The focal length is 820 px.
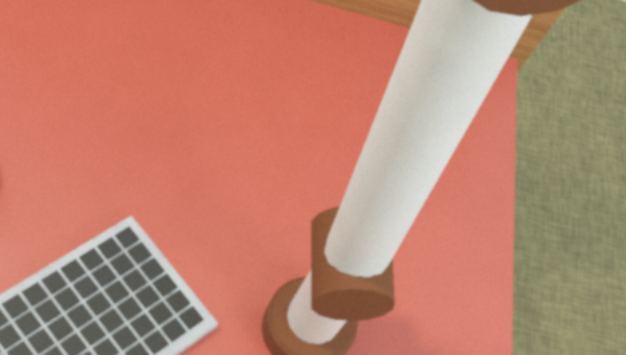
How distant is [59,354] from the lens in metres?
0.67

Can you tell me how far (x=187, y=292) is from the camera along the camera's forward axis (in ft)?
2.38

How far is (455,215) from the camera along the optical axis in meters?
0.86

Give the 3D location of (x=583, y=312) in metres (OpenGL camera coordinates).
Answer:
(0.581, -0.291, -1.776)

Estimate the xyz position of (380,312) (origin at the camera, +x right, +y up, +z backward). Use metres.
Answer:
(0.051, -0.102, -0.620)

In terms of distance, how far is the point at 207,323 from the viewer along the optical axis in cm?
71.5

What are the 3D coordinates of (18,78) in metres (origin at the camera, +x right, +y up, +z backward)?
(-0.292, 0.098, -0.810)

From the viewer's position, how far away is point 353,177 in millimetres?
519

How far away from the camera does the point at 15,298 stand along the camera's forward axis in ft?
2.23

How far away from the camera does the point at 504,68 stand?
0.98 metres

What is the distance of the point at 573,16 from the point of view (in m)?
2.24

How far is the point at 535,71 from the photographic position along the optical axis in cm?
210.5
